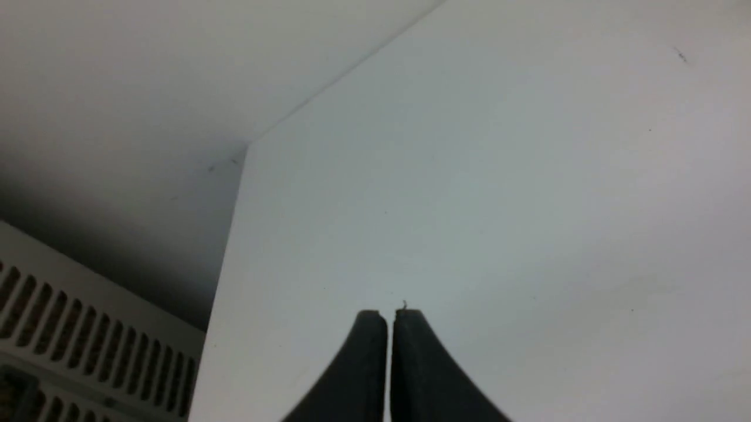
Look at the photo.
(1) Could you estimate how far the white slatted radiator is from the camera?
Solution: 21.7 in
